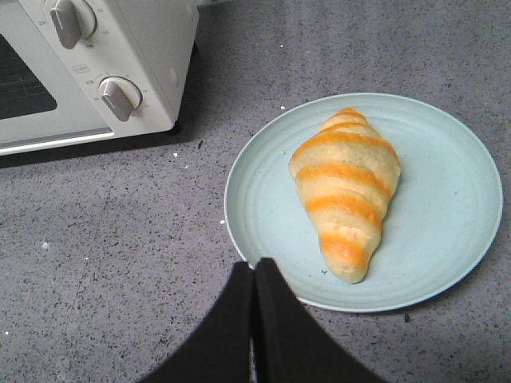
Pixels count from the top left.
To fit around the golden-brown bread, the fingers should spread 3 inches.
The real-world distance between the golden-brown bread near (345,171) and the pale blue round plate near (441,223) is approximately 3 inches.
